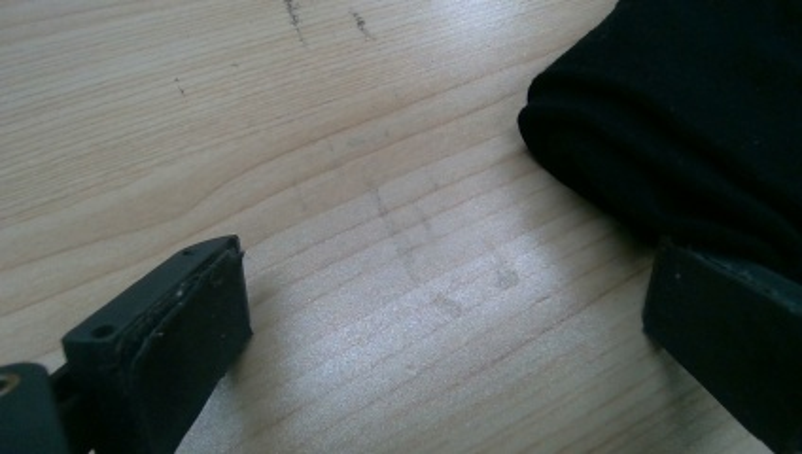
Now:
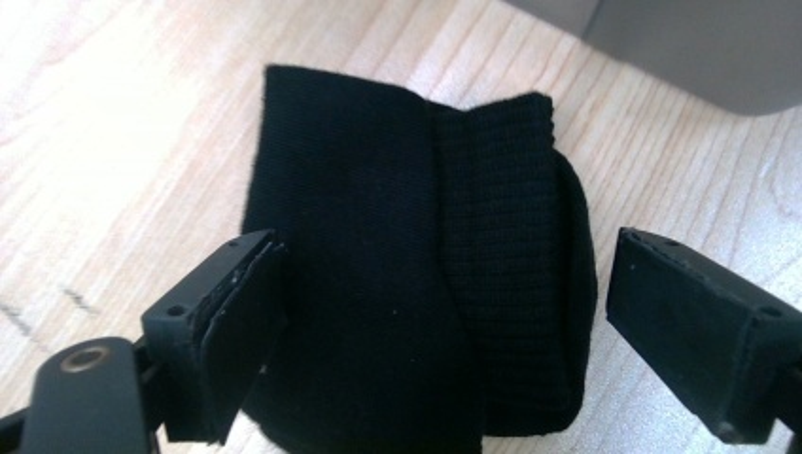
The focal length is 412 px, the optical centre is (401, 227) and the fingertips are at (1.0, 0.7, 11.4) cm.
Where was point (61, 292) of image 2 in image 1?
[348, 12]
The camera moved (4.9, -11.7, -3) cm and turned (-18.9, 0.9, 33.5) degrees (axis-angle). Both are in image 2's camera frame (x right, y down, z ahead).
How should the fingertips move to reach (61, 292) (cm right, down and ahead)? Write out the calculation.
Same point in image 1: (348, 12)
Lens distortion: small
Corrected for the turn = (348, 12) rotated by (18.9, -0.9, -33.5) degrees = (144, -104)
Parallax in y = -104 - 292 = -396 px
Pixels from centre = -104 - 227 = -331 px
Depth = (focal length * move down - pixels from centre * move ahead) / parallax = (412 * (-11.7) - (-331) * (-3)) / (-396) = (-4820.4 - 993) / (-396) = -5813.4 / (-396) = 14.7 cm
Right of the camera ≈ -12.3 cm
Down from the camera ≈ 2.3 cm
Offset = (right, down, depth) - fingertips = (-12.3, 2.3, 14.7) - (1.0, 0.7, 11.4) = (-13.3, 1.6, 3.3) cm
Is that point where the fingertips would close? no
